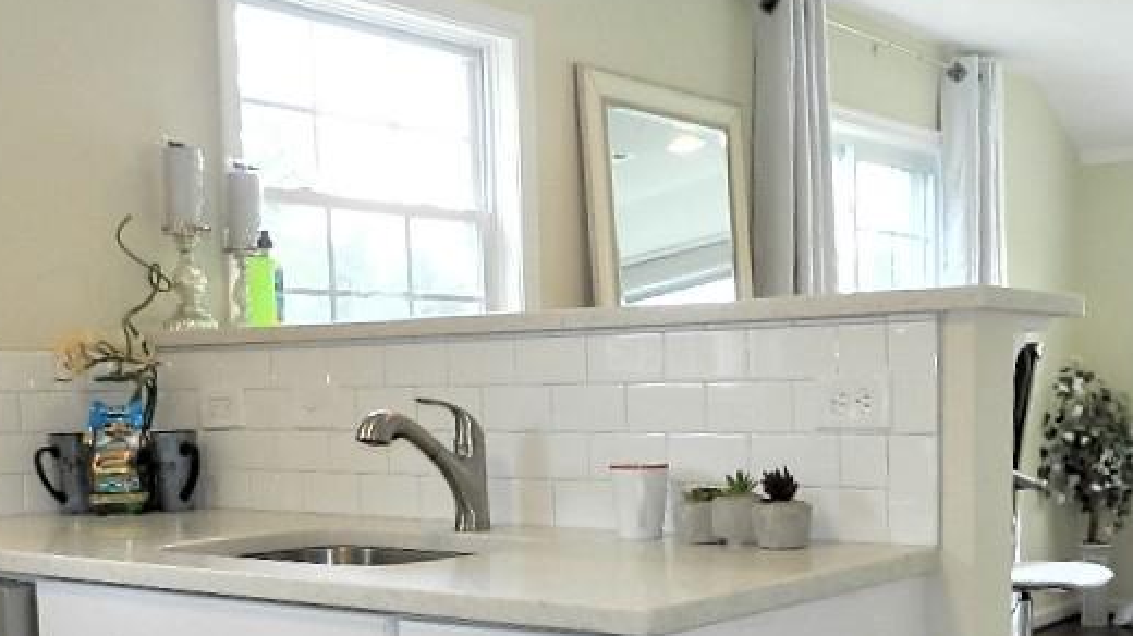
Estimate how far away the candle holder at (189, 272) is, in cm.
282.5
